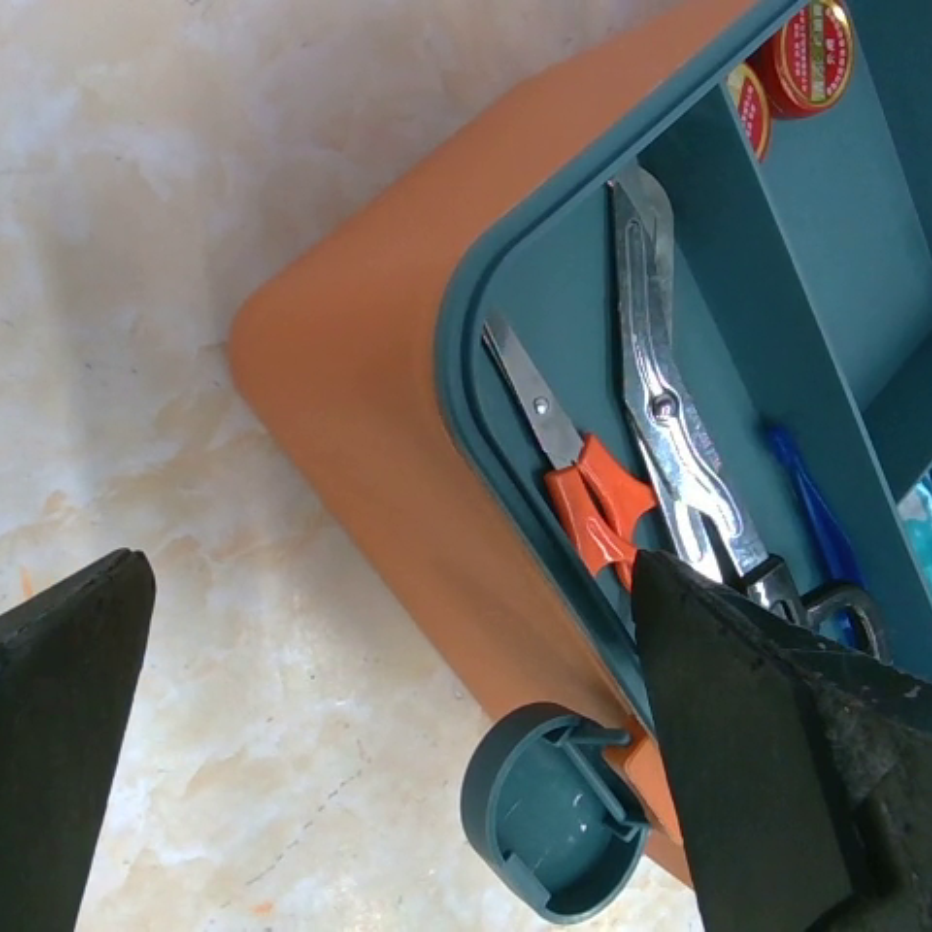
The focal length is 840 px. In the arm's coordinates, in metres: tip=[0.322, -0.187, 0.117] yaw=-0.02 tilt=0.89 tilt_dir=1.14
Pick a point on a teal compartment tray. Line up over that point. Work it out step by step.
Teal compartment tray: at (872, 276)
Spot straight below the gripper: (224, 508)
Offset right in the image ~ 0.135 m
Offset up in the image ~ 0.063 m
Image right, in the arm's axes = (cos(yaw), sin(yaw)) = (cos(-0.02), sin(-0.02)) = (1.000, -0.020)
Image up, in the arm's axes = (-sin(yaw), cos(yaw)) = (0.020, 1.000)
Move = offset right * image right + offset up * image up = 0.135 * (1.000, -0.020) + 0.063 * (0.020, 1.000) = (0.136, 0.060) m
Goal = tip + move = (0.322, -0.187) + (0.136, 0.060) = (0.458, -0.127) m
Distance to move = sqrt(0.136**2 + 0.060**2) = 0.149 m
Lined up to begin with (within 0.02 m)? 0.149 >= 0.02, so no
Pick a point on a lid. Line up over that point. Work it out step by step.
Lid: at (552, 814)
Spot straight below the gripper: (224, 508)
Offset right in the image ~ 0.039 m
Offset up in the image ~ -0.053 m
Image right, in the arm's axes = (cos(yaw), sin(yaw)) = (cos(-0.02), sin(-0.02)) = (1.000, -0.020)
Image up, in the arm's axes = (-sin(yaw), cos(yaw)) = (0.020, 1.000)
Move = offset right * image right + offset up * image up = 0.039 * (1.000, -0.020) + (-0.053) * (0.020, 1.000) = (0.038, -0.054) m
Goal = tip + move = (0.322, -0.187) + (0.038, -0.054) = (0.360, -0.241) m
Distance to move = sqrt(0.038**2 + (-0.054)**2) = 0.066 m
Lined up to begin with (within 0.02 m)? 0.066 >= 0.02, so no
